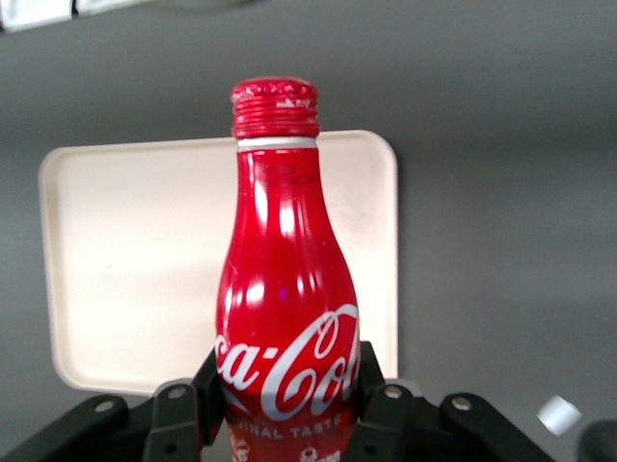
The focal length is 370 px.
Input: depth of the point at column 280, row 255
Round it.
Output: Looks like 11 cm.
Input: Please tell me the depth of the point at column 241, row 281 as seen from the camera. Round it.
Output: Depth: 11 cm.
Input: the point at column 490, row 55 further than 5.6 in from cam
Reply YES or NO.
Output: YES
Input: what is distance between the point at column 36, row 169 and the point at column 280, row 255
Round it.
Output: Close to 43 cm.
